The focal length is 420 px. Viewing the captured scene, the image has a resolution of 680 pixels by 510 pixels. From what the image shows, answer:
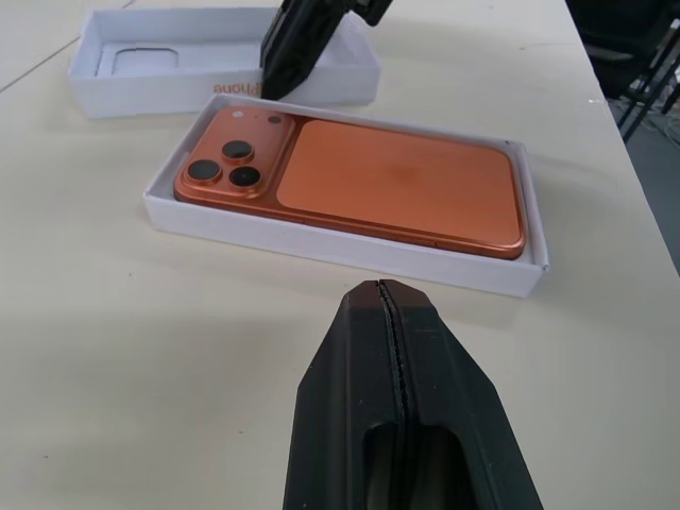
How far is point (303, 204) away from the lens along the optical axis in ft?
0.585

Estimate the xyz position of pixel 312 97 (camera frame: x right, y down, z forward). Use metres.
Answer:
(-0.016, -0.100, 0.260)

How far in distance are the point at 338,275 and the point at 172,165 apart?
0.304 feet

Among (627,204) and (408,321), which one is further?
(627,204)

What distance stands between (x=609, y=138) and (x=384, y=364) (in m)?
0.301

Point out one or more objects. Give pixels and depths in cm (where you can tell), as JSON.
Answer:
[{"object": "white box", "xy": [351, 252], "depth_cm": 18.1}, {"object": "phone", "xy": [361, 181]}]

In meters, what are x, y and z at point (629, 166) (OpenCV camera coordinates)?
(0.188, -0.059, 0.266)

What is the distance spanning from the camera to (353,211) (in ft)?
0.584

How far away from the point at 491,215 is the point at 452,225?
0.021m

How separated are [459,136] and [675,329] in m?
0.136

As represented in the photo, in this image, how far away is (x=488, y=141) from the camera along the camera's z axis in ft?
0.723

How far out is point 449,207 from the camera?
0.185 m

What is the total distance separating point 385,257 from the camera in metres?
0.180

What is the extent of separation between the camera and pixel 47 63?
28.1cm

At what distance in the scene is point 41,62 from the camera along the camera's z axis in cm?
28.1

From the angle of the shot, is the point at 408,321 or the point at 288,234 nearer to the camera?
the point at 408,321

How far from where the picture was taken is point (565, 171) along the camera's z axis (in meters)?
0.255
